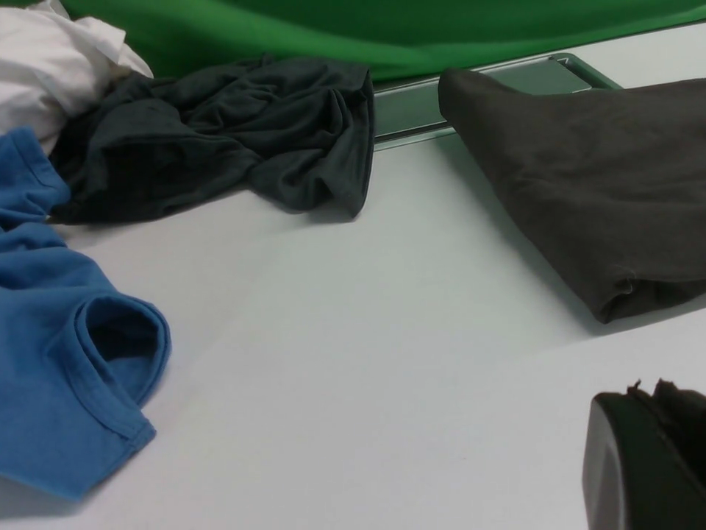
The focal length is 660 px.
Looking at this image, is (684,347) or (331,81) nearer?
(684,347)

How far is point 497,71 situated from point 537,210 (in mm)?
288

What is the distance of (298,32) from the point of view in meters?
0.598

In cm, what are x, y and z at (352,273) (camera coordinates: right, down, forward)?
(0.0, 0.5, 40.3)

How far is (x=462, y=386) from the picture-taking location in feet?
1.041

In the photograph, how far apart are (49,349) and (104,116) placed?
8.33 inches

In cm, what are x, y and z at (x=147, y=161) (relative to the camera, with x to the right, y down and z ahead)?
(-14.4, -7.3, 47.9)

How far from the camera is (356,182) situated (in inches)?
18.31

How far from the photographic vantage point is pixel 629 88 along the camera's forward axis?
55.4 cm

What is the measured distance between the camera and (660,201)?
0.367 meters

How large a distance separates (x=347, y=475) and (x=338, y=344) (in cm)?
8.3

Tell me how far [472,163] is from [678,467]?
0.415 metres

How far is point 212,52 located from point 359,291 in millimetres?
309

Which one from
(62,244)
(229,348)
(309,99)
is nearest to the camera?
(229,348)

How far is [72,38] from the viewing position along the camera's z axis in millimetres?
500

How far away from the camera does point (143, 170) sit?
0.482 meters

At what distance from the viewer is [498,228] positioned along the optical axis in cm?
41.7

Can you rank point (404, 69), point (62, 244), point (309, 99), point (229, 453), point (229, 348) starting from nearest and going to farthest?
point (229, 453)
point (229, 348)
point (62, 244)
point (309, 99)
point (404, 69)

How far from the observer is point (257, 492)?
0.289 m

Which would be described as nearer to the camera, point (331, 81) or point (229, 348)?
point (229, 348)

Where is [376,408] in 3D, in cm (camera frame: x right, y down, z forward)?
(1.1, 6.9, 31.5)

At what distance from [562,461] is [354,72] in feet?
1.269

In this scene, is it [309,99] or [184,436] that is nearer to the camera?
[184,436]
